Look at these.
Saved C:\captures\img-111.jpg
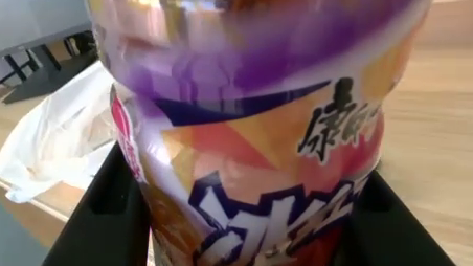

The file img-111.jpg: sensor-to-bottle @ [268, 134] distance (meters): 0.06
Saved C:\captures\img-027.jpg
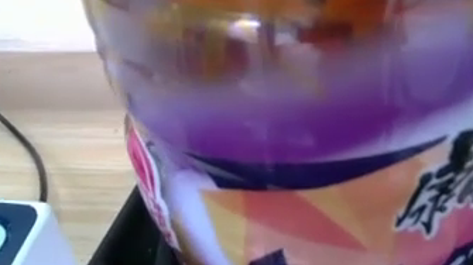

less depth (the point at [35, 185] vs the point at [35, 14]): point at [35, 185]
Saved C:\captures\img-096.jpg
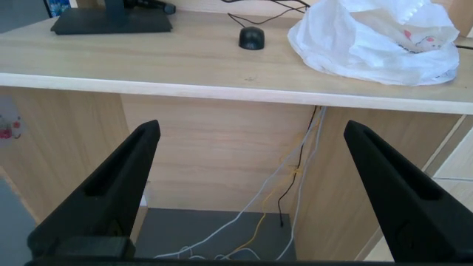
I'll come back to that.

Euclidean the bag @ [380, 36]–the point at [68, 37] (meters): 0.52
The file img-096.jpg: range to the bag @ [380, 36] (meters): 0.30
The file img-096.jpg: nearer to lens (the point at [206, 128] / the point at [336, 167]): point at [336, 167]
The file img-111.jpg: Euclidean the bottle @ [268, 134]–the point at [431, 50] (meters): 0.44
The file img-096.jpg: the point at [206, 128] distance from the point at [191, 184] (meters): 0.34
